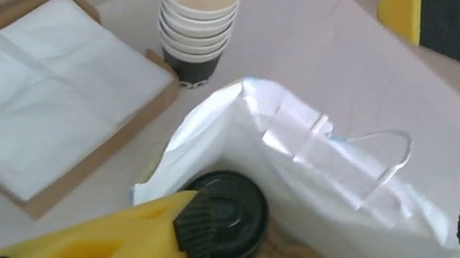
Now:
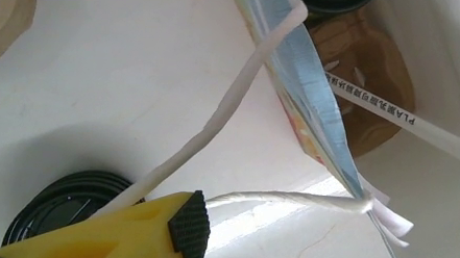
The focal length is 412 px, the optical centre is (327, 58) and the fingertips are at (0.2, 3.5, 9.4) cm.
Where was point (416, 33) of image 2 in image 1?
[314, 232]
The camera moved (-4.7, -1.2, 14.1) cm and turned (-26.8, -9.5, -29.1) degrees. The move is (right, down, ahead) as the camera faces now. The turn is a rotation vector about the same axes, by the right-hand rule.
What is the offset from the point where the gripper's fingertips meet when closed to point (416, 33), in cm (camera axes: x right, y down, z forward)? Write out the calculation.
In image 1: (314, 232)
Lens distortion: small
With the camera's turn undone = (314, 232) rotated by (26.8, 9.5, 29.1) degrees = (349, 28)
Disparity in x = 349 - 416 = -67 px
Pixels from centre = 349 - 327 = 22 px
Depth = (focal length * move right - pixels from centre * move ahead) / disparity = (412 * (-4.7) - 22 * 14.1) / (-67) = (-1936.4 - 310.2) / (-67) = -2246.6 / (-67) = 33.5 cm
Right of the camera = (x - centre x) * depth / focal length = (416 - 327) * 33.5 / 412 = 7.2 cm
Down from the camera = (y - centre y) * depth / focal length = (33 - 58) * 33.5 / 412 = -2.0 cm
Offset = (right, down, depth) - fingertips = (7.2, -2.0, 33.5) - (0.2, 3.5, 9.4) = (7.0, -5.5, 24.1) cm
Between the fingers? no
